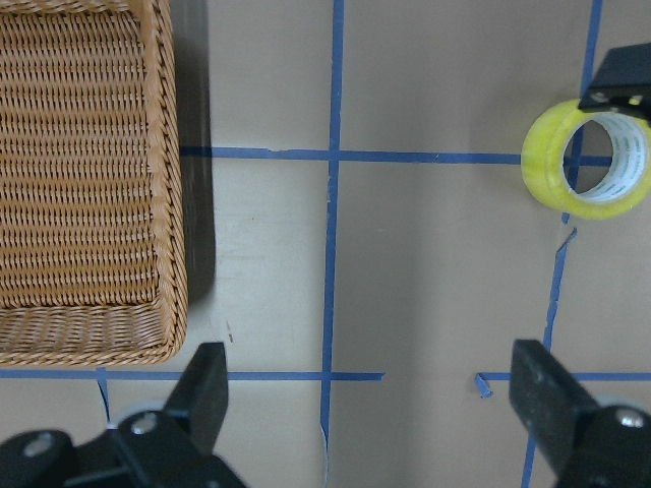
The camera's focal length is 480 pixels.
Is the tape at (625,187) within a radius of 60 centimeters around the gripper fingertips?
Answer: Yes.
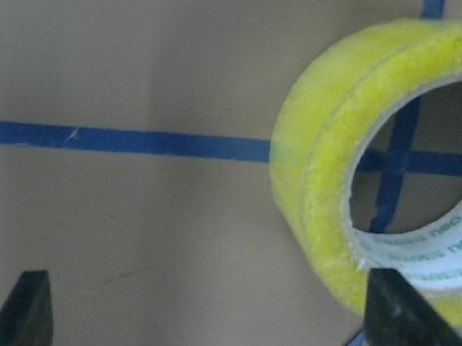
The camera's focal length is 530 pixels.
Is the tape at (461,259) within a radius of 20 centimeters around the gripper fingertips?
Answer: Yes.
